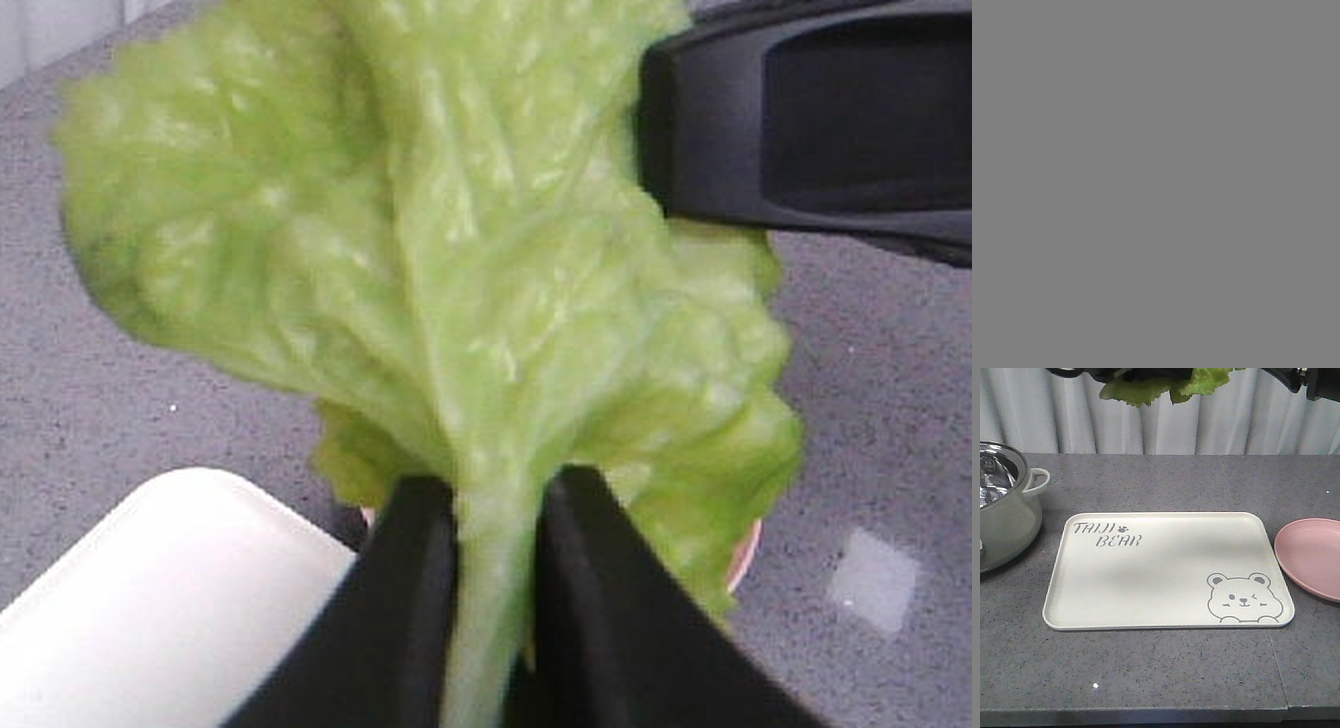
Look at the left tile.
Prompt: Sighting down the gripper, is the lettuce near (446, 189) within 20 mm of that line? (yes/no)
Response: no

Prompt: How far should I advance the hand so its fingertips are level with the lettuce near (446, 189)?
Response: Something like 0.015 m.

